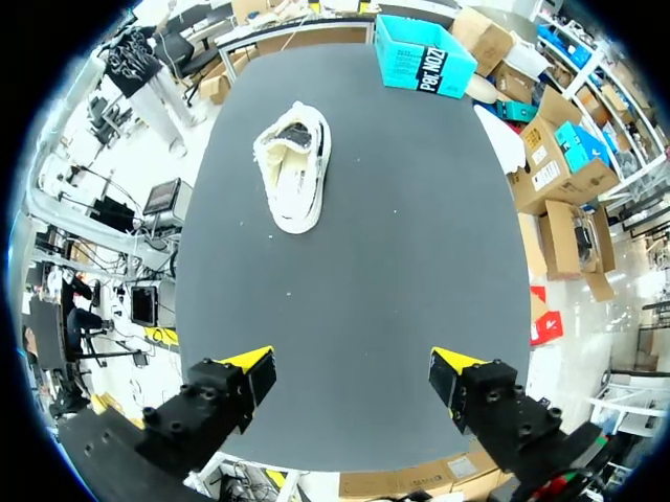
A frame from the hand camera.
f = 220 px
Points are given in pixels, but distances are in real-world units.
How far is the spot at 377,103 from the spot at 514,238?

42.6cm.

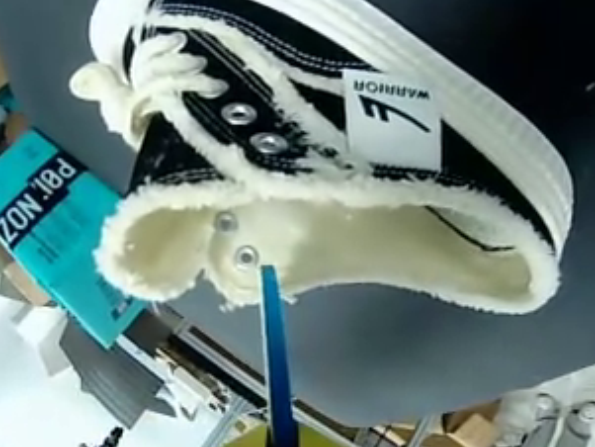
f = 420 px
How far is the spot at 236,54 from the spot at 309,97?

3.4cm.

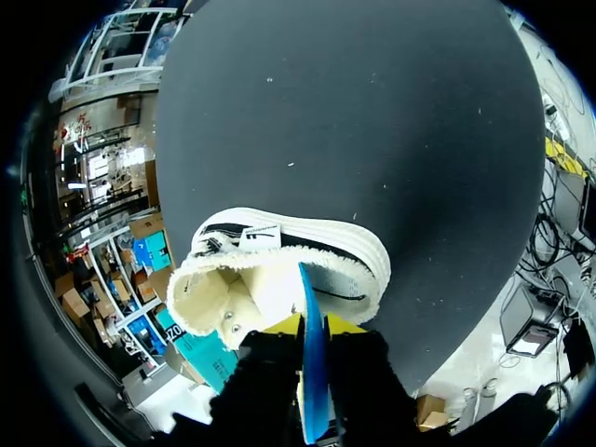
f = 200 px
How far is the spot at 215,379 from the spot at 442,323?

63.5cm.

